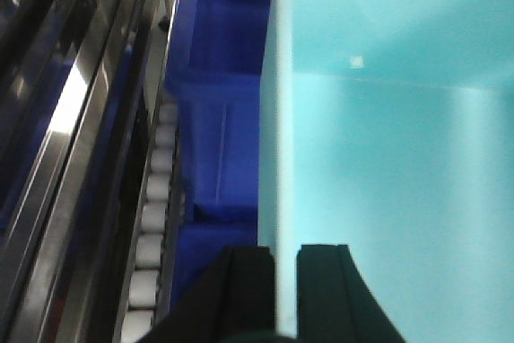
Is the white foam roll broader than 4.7 cm?
=> No
As seen in the frame, should the blue bin at [220, 21] be carried up or down to reach the white foam roll?
=> Down
which way must the white foam roll travel sideways to end up centred in the photo?
=> Right
Does the white foam roll have to move farther from or closer to the camera to get to the blue bin at [220, 21]?
=> Farther
